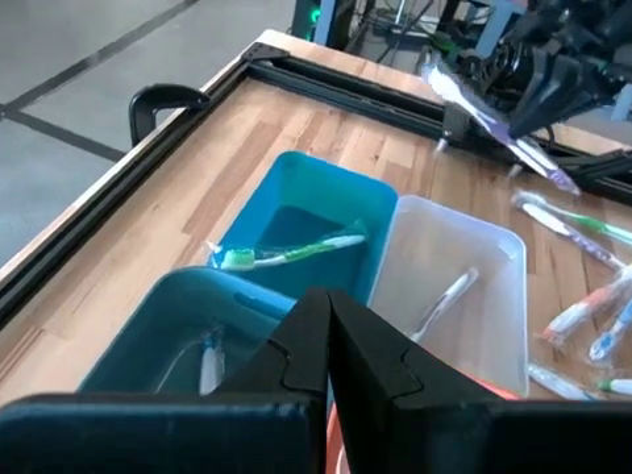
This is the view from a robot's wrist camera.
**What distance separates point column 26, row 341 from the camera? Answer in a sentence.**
The range from the camera to point column 26, row 341 is 12.5 in.

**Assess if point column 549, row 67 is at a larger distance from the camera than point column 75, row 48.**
No

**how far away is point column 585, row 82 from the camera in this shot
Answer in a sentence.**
The distance from the camera to point column 585, row 82 comes out to 14.6 in.

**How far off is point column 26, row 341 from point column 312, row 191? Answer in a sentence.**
Measured point to point, point column 312, row 191 and point column 26, row 341 are 11.7 in apart.

